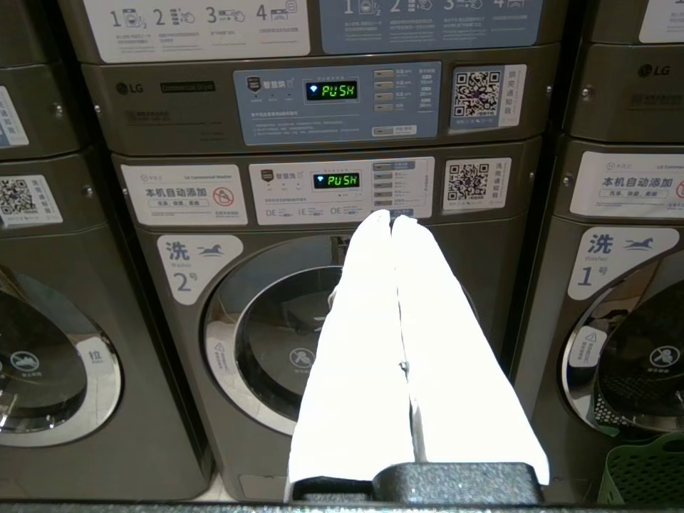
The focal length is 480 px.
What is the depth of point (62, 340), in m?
0.94
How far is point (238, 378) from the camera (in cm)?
97.7
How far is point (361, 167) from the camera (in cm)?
71.3
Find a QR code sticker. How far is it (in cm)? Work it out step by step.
Position in the image: (476, 98)
Opposite edges: (477, 71), (477, 117)
Span in the image = 117 − 71 = 46 px
Real span ≈ 6.1 cm
Distance from the camera = focal length × real span ÷ span in the image = 480 × 6.1 ÷ 46 = 63.7 cm
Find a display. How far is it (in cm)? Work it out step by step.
Position in the image: (320, 90)
Opposite edges: (306, 91), (357, 89)
Span in the image = √((357 − 306)² + (91 − 89)²) = 51 px
Real span ≈ 6.9 cm
Distance from the camera = focal length × real span ÷ span in the image = 480 × 6.9 ÷ 51 = 64.9 cm
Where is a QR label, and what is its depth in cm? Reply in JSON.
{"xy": [20, 193], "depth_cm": 75.2}
